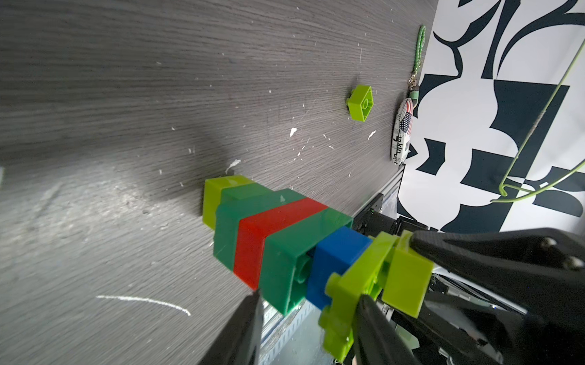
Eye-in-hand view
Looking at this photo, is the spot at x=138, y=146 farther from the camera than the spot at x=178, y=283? no
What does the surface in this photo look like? It is a dark grey-brown surface with a wood-grain look and some white scuffs and scratches.
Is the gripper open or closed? It is partly closed, with its jaws around something rather than shut fully together.
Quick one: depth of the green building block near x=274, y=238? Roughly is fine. ~11 centimetres
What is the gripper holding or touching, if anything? It is holding the yellow-green end of a row of joined colourful plastic blocks.
